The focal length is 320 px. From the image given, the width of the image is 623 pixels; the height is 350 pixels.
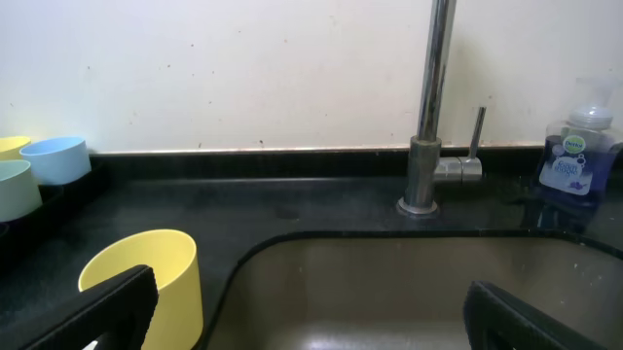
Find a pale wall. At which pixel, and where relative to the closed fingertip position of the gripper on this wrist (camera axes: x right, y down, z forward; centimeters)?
[243,67], offset (-9.3, -18.9, 34.8)

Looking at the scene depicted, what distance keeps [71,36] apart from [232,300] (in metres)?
0.422

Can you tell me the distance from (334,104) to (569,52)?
1.067ft

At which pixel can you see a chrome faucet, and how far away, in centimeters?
(427,146), 36.6 centimeters

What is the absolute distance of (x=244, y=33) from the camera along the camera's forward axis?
16.78 inches

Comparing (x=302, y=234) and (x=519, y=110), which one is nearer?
(x=302, y=234)

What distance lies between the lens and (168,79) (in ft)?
1.493

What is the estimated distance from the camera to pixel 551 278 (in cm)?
37.4

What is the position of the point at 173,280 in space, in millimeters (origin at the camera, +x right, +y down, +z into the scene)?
(-90, 68, 210)

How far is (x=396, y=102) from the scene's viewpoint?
45.9cm

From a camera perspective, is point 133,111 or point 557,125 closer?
point 557,125

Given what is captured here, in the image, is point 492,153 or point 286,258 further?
point 492,153

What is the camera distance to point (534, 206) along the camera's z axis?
1.332ft

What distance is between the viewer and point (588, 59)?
432 mm

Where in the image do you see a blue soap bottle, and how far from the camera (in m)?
(579, 155), 0.394 m

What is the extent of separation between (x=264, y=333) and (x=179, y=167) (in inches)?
11.06

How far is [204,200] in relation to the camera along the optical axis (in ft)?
1.490

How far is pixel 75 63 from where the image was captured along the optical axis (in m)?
0.450

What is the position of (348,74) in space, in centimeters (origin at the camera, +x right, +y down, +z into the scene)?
(5.4, -14.5, 44.5)

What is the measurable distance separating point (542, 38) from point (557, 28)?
19mm
